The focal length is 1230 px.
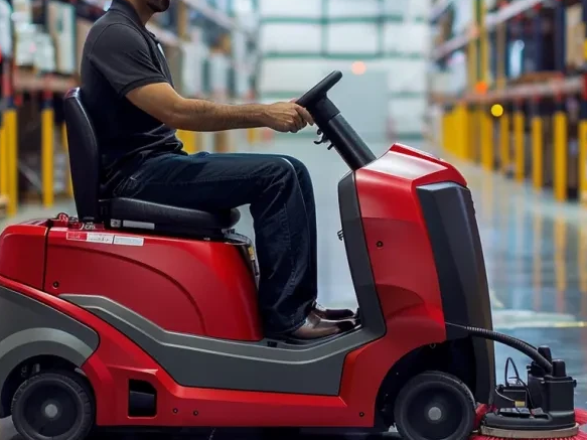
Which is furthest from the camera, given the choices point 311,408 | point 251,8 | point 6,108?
point 251,8

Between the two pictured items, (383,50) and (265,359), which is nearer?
(265,359)

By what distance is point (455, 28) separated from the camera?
1127 inches

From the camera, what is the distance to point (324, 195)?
14.5 meters

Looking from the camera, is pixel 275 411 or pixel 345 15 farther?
pixel 345 15

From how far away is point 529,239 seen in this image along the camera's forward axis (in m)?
10.4

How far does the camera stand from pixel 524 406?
3.66 metres

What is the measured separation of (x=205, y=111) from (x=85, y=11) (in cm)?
1425

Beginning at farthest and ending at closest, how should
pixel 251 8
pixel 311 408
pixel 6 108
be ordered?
pixel 251 8 > pixel 6 108 > pixel 311 408

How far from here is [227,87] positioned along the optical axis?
28.9 m

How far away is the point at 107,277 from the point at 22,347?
316mm

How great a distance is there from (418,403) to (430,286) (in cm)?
36

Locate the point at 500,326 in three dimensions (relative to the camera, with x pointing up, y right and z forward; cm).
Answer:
(-52, 101, 605)

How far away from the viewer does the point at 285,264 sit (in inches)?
138

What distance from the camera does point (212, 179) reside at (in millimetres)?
3535

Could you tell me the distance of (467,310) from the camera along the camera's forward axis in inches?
136

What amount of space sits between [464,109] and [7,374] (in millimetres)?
24322

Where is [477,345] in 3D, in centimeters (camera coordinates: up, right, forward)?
(-36, 53, 353)

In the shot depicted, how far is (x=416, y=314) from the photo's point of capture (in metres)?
3.44

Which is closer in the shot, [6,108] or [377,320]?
[377,320]

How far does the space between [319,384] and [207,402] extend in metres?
0.32

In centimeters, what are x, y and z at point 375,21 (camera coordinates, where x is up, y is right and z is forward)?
(699, 287, 4329)

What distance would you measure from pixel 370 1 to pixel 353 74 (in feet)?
10.1
